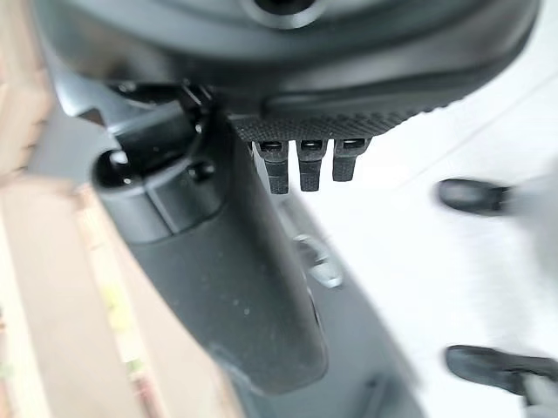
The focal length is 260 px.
* **the spot at pixel (547, 383) depth from viewpoint (mm):** 419
* **the spot at pixel (335, 246) or the spot at pixel (25, 279) farther away:** spot at pixel (335, 246)
* **far object the spot at pixel (36, 317) vs the spot at pixel (505, 263):** spot at pixel (505, 263)
* **3D distance between the spot at pixel (304, 21) and the spot at pixel (36, 317) (mm):** 278
* **camera range to the spot at pixel (506, 255) (mm):** 467
* **the spot at pixel (304, 21) z-depth (mm):** 42
